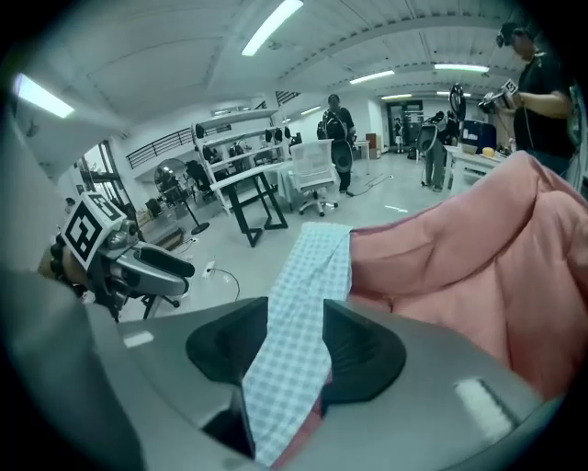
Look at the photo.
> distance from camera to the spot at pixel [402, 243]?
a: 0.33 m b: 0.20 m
a
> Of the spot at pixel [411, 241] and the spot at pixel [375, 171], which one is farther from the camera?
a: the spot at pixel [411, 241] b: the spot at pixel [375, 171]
b
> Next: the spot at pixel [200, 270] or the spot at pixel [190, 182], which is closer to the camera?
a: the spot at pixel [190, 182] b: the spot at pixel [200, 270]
b
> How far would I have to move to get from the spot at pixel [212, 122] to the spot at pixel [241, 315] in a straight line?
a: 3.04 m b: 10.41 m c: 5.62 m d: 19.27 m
a
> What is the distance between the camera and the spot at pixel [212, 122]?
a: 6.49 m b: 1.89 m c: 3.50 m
b
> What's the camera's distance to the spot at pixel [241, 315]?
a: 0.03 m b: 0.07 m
b
